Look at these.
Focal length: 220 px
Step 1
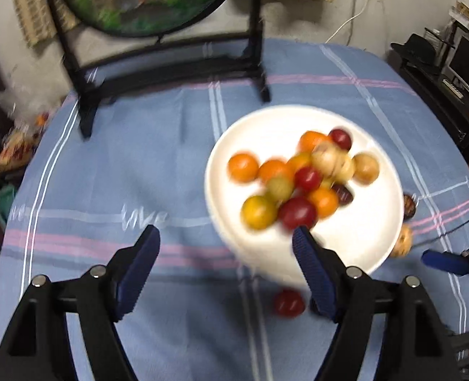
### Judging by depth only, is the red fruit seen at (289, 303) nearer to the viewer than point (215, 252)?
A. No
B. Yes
B.

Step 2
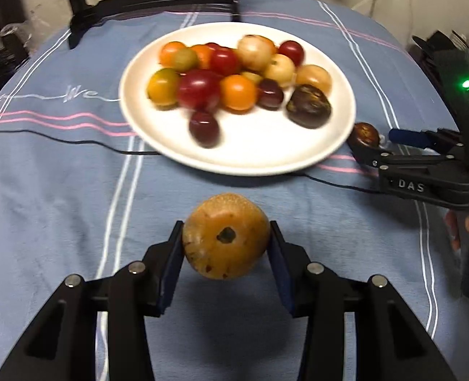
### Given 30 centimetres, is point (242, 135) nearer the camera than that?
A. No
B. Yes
B.

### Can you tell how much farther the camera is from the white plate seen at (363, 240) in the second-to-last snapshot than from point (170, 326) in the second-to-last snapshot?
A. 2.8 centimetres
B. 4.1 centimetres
B.

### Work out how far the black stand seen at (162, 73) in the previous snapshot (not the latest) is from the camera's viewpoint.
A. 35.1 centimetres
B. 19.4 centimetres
A.

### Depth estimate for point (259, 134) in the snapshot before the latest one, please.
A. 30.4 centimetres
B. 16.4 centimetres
A.

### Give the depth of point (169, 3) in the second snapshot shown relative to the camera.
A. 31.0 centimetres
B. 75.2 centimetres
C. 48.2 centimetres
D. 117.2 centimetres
A.

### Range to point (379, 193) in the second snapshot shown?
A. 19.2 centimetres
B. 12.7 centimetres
A.

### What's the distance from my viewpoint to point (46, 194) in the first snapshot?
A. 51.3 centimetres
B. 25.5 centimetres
B.

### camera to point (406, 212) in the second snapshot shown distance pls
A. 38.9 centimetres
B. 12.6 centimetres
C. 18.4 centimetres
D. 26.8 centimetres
C.

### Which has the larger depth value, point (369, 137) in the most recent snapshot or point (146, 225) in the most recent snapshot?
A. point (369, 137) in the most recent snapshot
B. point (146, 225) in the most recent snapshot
A.

